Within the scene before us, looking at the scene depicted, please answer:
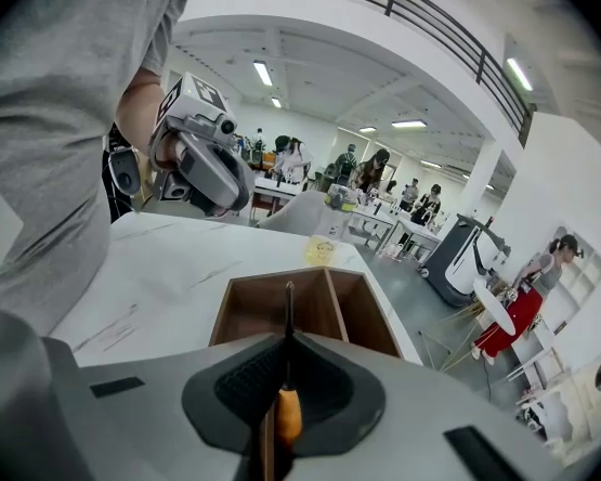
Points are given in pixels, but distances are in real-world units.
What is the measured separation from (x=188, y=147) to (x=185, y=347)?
227mm

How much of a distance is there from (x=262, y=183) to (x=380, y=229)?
186.0 centimetres

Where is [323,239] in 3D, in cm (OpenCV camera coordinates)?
(4.7, -0.1, 33.8)

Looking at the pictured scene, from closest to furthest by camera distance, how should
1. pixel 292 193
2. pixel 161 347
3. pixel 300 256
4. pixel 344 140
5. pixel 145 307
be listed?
1. pixel 161 347
2. pixel 145 307
3. pixel 300 256
4. pixel 292 193
5. pixel 344 140

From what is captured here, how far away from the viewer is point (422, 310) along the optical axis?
4.799 feet

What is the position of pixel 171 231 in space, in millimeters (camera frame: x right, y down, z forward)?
(-297, -26, 317)

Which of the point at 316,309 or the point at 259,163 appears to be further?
the point at 259,163

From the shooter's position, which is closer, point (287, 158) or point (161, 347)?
point (161, 347)

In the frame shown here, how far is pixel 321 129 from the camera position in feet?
17.409

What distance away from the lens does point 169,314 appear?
17.3 centimetres

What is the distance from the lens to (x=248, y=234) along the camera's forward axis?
392mm

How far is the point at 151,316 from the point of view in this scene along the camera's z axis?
15.9 cm

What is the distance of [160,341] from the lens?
0.140 metres

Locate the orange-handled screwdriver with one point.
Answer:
(287, 412)

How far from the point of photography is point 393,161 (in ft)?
16.978

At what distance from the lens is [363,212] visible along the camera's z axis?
2.084 metres

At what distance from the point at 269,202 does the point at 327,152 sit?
4.632 meters

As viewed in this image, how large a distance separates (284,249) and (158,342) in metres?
0.302
